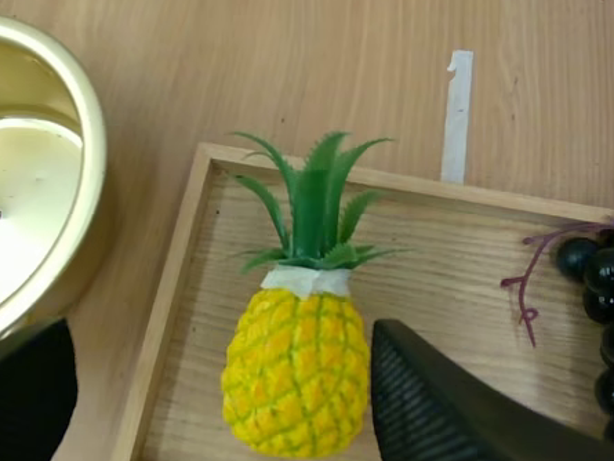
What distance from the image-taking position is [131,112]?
30.2cm

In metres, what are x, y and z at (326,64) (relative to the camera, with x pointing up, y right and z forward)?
(0.097, 0.011, 0.307)

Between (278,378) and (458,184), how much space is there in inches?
5.06

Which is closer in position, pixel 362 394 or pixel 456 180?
pixel 362 394

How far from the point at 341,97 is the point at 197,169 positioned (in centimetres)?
9.3

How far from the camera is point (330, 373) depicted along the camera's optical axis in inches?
7.80

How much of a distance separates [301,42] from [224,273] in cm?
14.6

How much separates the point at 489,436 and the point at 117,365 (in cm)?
23.0

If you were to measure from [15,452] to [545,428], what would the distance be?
0.276ft

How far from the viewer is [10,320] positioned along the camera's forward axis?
0.20 m

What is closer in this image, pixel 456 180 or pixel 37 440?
pixel 37 440

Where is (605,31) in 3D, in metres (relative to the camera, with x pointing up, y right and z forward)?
(0.115, 0.171, 0.307)

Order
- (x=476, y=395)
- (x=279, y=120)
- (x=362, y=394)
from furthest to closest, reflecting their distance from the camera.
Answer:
(x=279, y=120) → (x=362, y=394) → (x=476, y=395)

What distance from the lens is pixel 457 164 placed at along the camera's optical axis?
287 mm

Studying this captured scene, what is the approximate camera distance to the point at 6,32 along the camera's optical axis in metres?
0.23

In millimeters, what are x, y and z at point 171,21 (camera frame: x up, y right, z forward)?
(129, -83, 319)

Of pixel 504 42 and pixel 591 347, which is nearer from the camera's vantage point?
pixel 591 347

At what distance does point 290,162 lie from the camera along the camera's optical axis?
0.27m

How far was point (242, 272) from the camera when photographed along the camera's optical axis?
265mm

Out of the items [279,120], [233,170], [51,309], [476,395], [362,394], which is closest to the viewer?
[476,395]

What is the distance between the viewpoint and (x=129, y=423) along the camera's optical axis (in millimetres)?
232

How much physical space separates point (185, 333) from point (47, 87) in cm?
14.4

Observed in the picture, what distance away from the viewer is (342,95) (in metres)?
0.30
